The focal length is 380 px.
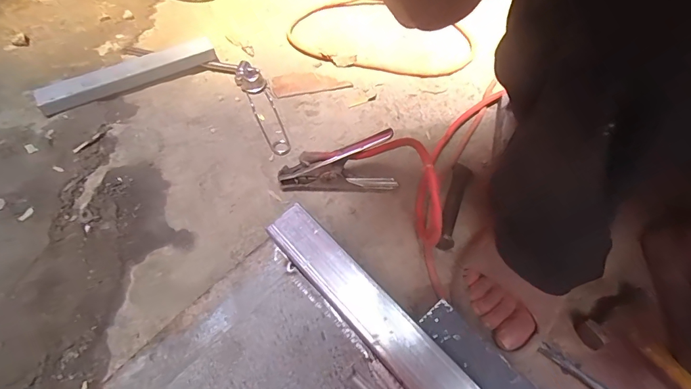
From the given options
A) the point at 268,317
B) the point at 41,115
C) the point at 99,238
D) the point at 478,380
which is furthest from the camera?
the point at 41,115

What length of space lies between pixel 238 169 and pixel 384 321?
31.0 centimetres

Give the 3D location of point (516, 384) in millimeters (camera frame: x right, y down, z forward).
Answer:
(161, 179, 361)

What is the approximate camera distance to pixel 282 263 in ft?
1.420

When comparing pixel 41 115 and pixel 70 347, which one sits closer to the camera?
pixel 70 347

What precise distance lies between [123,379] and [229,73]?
486mm

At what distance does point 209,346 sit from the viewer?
398mm

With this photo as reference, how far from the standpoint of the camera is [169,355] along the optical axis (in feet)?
1.309

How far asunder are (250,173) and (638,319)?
514 millimetres

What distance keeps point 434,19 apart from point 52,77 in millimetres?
668

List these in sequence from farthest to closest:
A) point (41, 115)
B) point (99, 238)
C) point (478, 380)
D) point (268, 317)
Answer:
point (41, 115) → point (99, 238) → point (268, 317) → point (478, 380)

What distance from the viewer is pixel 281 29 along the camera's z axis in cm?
74.1

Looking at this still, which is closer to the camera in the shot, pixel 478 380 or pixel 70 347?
pixel 478 380

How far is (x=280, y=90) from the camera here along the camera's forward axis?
0.655m

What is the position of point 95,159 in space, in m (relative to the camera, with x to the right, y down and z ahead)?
(-0.354, -0.050, 0.544)

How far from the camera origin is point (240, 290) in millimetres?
423

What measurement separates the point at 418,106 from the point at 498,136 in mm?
139

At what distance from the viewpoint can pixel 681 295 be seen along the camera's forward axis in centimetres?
43.3

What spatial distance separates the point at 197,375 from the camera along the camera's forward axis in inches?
15.18

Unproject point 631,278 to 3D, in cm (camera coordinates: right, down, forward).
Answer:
(34.9, 10.3, 46.9)

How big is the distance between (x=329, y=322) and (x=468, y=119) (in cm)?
40.2

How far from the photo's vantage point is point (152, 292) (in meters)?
0.453

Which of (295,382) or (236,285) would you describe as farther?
(236,285)
